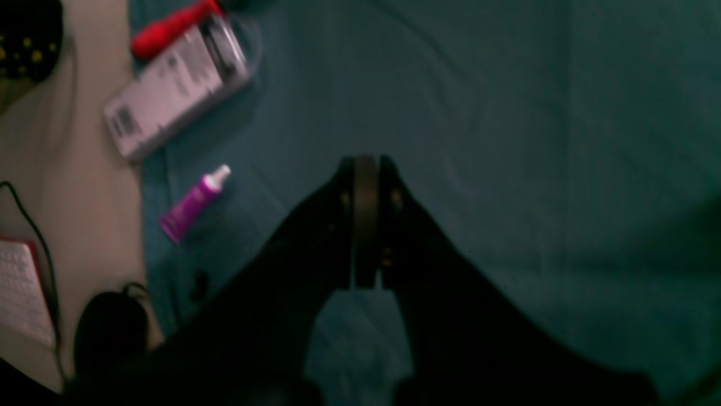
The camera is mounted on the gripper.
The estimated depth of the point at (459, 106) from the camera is 17.0cm.
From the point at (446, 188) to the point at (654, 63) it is 11.0cm.
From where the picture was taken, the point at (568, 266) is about 15.9cm away.
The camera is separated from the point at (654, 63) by 13.9cm.
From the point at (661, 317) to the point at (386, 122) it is 17.3cm.
